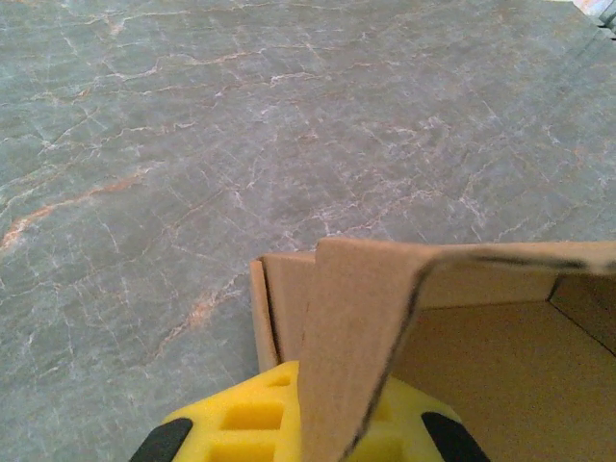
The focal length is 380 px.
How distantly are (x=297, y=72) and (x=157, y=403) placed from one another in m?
0.28

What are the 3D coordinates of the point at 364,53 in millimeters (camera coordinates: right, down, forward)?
(59, -173, 365)

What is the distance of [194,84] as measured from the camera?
29.8 centimetres

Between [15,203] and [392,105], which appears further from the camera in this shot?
[392,105]

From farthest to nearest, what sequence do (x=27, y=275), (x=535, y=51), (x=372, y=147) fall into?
(x=535, y=51)
(x=372, y=147)
(x=27, y=275)

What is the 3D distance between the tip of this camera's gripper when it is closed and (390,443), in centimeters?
3.8

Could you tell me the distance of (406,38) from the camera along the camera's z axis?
1.293 ft

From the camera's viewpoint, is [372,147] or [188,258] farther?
[372,147]

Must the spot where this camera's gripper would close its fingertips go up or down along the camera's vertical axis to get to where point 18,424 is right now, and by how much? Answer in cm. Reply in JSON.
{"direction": "down", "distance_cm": 5.1}

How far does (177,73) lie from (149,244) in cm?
15.6

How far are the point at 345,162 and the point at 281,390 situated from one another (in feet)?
0.76

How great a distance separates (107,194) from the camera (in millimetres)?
233

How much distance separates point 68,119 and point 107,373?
176 millimetres

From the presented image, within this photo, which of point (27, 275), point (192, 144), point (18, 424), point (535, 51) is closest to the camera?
point (18, 424)

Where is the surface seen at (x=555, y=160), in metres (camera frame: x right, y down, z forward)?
(0.227, -0.065, 0.338)

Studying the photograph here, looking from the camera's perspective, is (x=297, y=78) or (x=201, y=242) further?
(x=297, y=78)

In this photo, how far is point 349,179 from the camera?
0.911 ft

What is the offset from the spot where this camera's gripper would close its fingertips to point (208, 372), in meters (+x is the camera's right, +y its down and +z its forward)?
(-0.050, 0.037, 0.099)

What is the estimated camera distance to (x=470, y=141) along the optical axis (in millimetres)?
328

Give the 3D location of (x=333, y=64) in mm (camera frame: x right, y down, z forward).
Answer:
(28, -154, 346)

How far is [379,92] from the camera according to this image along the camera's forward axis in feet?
1.11

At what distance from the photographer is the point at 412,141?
1.026ft

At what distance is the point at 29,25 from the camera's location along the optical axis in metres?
0.30

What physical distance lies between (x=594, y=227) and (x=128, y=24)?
16.57 inches

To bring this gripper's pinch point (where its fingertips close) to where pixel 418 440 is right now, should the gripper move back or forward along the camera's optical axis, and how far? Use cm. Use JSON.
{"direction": "back", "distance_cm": 3.7}

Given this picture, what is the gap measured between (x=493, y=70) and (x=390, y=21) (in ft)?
0.40

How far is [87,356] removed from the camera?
0.18 metres
